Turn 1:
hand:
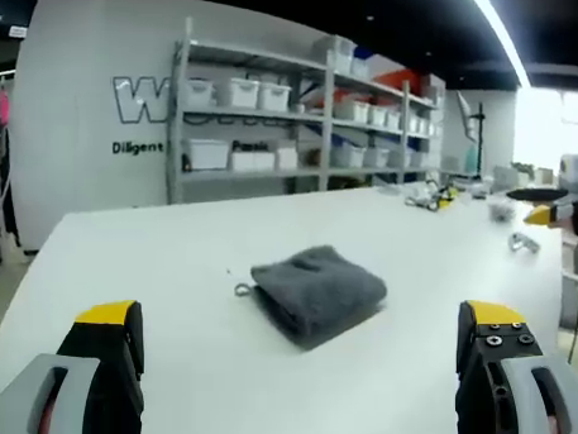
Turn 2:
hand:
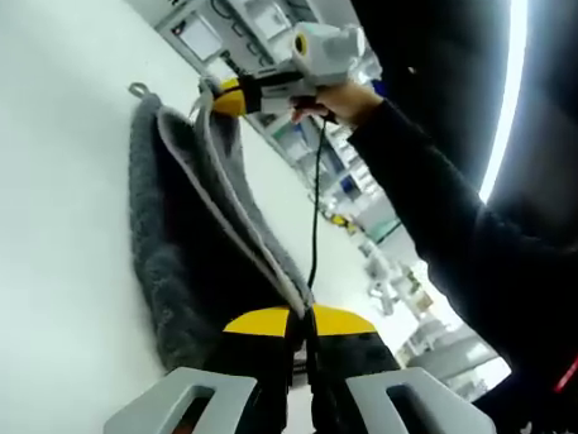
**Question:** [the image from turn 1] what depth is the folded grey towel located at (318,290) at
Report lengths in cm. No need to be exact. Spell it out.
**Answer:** thirty-nine centimetres

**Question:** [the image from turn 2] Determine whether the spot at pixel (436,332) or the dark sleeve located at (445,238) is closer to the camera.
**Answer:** the dark sleeve located at (445,238)

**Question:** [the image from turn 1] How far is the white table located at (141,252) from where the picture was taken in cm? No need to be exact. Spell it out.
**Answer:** fifty-eight centimetres

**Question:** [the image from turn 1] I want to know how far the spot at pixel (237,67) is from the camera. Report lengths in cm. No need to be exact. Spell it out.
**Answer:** two hundred fifty-five centimetres

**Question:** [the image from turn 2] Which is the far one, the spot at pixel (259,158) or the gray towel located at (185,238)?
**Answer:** the spot at pixel (259,158)

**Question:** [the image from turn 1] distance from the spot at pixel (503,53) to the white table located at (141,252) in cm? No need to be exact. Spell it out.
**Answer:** five hundred twenty-five centimetres

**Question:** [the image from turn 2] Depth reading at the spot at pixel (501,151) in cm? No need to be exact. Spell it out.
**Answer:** two hundred twenty centimetres

